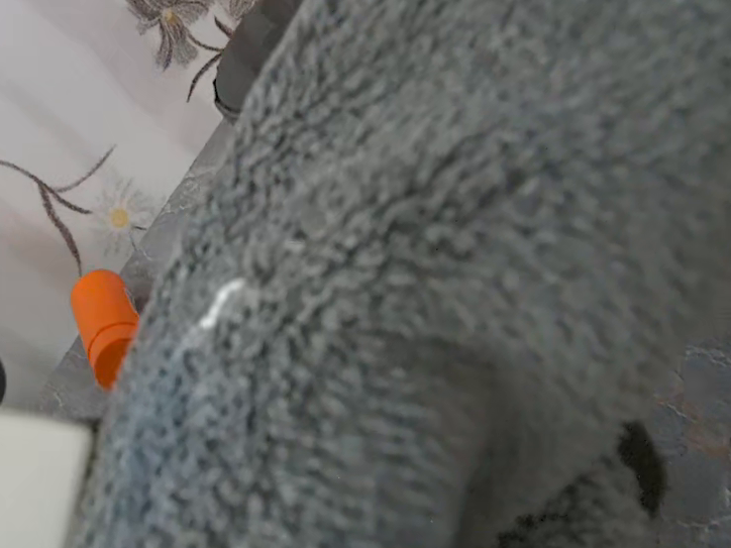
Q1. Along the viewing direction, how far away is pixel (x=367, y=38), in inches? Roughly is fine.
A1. 3 inches, roughly.

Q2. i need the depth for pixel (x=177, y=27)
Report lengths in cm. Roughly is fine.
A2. The camera is 68 centimeters from pixel (x=177, y=27).

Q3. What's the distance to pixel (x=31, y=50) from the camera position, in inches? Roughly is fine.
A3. I'd estimate 23 inches.

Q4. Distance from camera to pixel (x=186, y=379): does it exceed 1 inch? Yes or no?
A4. yes

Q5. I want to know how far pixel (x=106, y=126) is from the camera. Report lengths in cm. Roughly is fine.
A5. I'd say 66 centimeters.

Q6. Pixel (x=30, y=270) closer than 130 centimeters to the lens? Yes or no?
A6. yes

